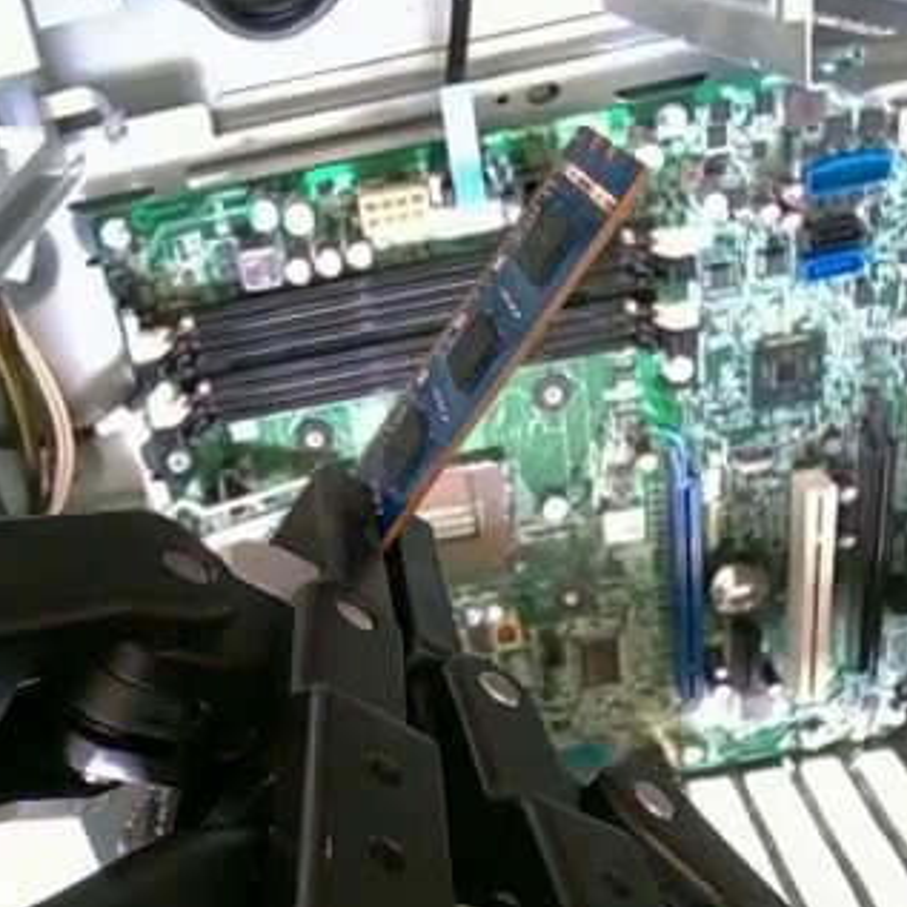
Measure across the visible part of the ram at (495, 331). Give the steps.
Actual span ≈ 5.3 cm
Edge pixels: (377, 507), (619, 149)
Apparent span = sqrt((619 - 377)^2 + (507 - 149)^2) = 432 px
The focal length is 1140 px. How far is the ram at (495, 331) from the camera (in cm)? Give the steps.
Distance from the camera = focal length * actual span / apparent span = 1140 * 5.3 / 432 = 14.0 cm
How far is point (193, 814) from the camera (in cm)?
10.9
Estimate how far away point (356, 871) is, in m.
0.079
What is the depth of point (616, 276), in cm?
32.4
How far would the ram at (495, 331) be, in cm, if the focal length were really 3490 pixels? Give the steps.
Distance from the camera = focal length * actual span / apparent span = 3490 * 5.3 / 432 = 42.8 cm
